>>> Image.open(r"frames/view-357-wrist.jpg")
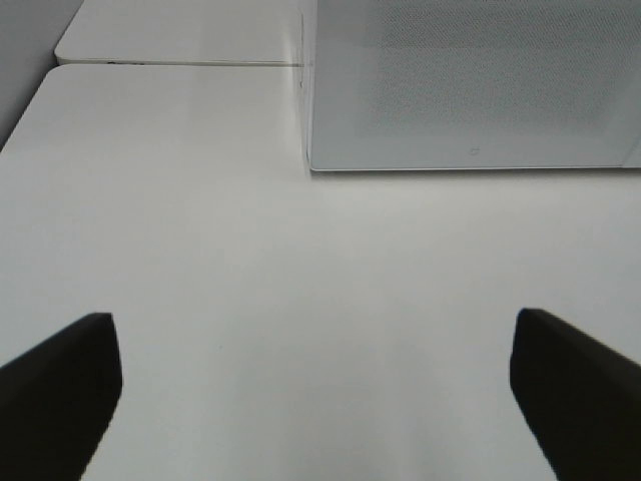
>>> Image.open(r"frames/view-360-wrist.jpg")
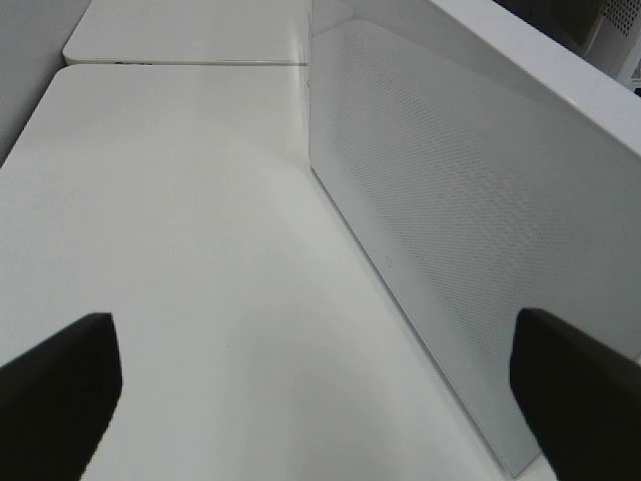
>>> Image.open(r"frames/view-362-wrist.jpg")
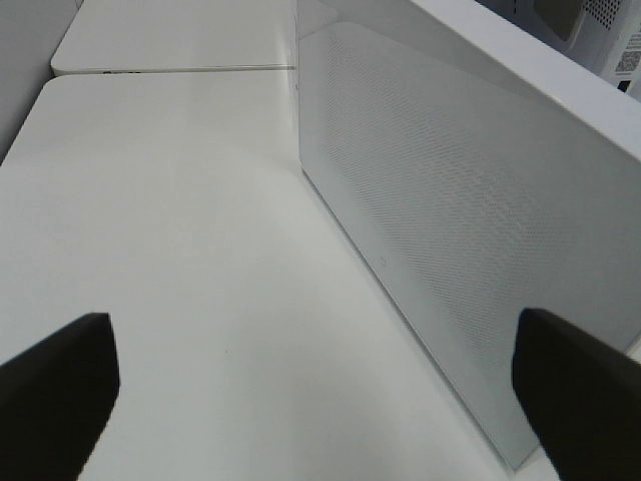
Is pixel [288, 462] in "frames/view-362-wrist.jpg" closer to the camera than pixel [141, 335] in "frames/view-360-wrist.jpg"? Yes.
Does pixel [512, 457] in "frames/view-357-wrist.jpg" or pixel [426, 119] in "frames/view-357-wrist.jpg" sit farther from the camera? Pixel [426, 119] in "frames/view-357-wrist.jpg".
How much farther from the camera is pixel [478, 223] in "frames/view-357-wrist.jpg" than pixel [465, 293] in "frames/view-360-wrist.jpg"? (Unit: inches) 6.9 inches.
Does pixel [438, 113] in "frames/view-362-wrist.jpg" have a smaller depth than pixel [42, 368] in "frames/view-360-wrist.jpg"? No.
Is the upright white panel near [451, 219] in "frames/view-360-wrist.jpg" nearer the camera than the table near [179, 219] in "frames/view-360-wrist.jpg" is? Yes.
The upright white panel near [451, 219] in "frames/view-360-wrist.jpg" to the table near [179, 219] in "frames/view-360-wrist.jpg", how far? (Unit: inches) 11.3 inches.
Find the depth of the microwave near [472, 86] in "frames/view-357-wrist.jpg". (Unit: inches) 17.9 inches.
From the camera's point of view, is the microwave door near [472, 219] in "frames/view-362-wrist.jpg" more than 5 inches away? Yes.
